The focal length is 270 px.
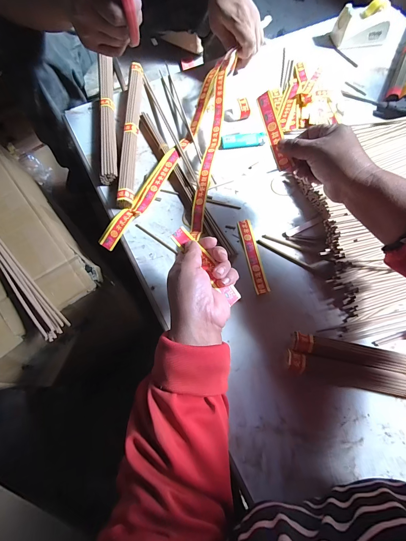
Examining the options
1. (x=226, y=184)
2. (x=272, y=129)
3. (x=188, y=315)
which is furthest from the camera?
(x=226, y=184)

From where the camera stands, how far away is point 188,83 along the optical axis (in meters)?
0.54

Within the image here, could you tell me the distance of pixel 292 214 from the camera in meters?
0.44

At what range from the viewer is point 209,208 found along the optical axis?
436mm

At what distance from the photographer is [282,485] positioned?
0.30 meters

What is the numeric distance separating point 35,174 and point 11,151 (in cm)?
12.2

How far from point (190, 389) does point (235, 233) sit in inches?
9.62

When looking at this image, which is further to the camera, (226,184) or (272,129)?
(226,184)

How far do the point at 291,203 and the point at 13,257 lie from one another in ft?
1.48

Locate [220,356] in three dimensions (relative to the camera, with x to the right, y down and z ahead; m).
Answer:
(0.018, 0.087, 0.276)

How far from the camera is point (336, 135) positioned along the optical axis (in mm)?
297

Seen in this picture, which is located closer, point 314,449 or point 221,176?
point 314,449

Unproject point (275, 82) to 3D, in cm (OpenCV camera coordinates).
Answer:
(14.6, -37.6, 54.2)

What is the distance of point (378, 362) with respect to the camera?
334mm

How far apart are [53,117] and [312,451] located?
76.6cm

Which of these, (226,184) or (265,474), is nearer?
(265,474)

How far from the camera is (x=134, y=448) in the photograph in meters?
0.25

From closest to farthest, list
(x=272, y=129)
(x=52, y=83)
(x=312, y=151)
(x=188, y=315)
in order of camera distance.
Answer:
1. (x=188, y=315)
2. (x=312, y=151)
3. (x=272, y=129)
4. (x=52, y=83)

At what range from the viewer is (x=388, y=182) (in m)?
0.27

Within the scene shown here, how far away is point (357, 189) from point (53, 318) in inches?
16.58

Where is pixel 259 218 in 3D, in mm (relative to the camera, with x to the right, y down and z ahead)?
(89, -82, 430)

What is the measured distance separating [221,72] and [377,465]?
611mm

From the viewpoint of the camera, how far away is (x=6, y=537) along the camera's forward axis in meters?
0.34
